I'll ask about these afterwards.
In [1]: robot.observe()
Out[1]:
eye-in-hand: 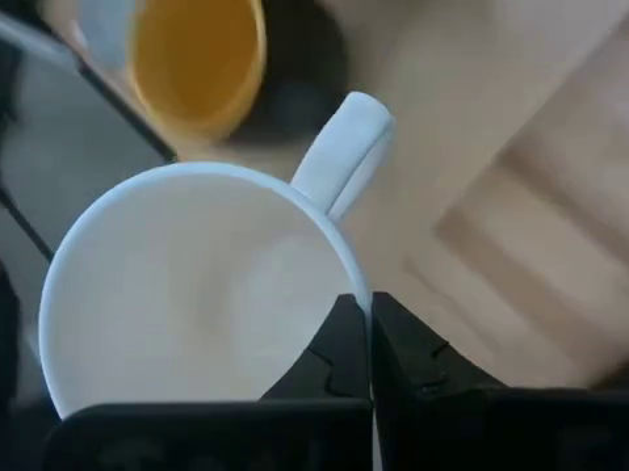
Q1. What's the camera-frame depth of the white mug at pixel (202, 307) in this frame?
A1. ~15.1 centimeters

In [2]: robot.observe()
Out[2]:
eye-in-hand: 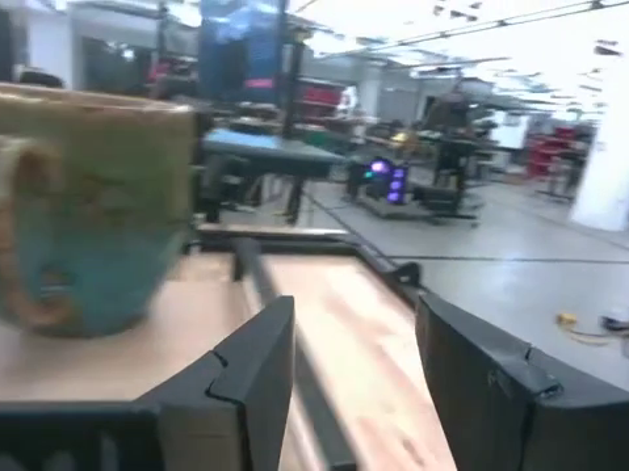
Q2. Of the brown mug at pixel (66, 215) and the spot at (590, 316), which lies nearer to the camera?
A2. the brown mug at pixel (66, 215)

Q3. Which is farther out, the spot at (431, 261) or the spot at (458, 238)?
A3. the spot at (458, 238)

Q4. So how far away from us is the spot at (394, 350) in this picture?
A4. ~52.9 centimeters

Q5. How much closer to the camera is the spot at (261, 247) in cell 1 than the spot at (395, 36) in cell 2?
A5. 539.2 centimeters

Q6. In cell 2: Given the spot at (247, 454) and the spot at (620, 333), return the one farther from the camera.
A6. the spot at (620, 333)

